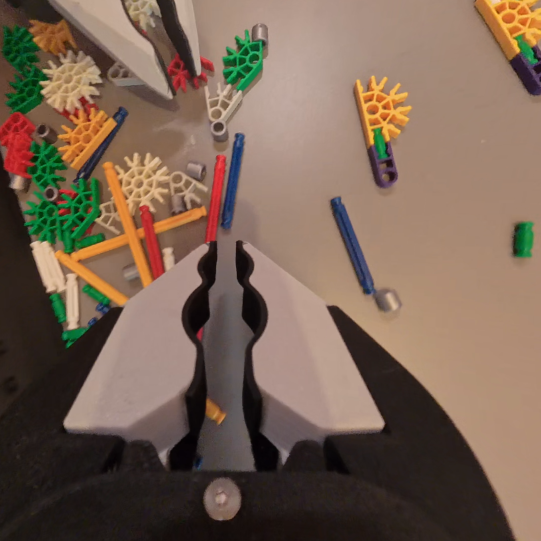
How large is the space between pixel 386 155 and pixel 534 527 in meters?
0.19

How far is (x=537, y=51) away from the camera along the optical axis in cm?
18.6

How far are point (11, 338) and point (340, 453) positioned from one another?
18.6 cm

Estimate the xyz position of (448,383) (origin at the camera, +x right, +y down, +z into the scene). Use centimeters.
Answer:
(8.7, 5.8, 17.6)

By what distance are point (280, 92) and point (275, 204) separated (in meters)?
0.07

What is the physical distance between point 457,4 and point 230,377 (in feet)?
0.79

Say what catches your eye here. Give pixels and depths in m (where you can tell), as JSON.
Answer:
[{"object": "grey spacer", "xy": [388, 301], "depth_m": 0.172}, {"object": "short green rod", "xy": [523, 238], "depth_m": 0.178}, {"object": "red rod", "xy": [216, 200], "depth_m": 0.182}, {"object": "long assembled chain", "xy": [507, 12]}]

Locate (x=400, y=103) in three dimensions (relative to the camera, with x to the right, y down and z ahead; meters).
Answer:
(0.068, -0.091, 0.191)

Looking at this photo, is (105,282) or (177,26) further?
(105,282)

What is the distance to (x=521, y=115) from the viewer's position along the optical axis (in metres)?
0.19

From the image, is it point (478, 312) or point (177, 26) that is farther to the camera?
point (478, 312)

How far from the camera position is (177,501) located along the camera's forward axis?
0.153 ft

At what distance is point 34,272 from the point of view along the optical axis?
177 millimetres

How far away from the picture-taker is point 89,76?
0.601ft

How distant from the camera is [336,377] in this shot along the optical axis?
0.08 meters

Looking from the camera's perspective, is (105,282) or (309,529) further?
(105,282)

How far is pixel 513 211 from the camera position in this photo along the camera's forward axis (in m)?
0.18

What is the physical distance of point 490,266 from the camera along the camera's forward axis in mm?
182
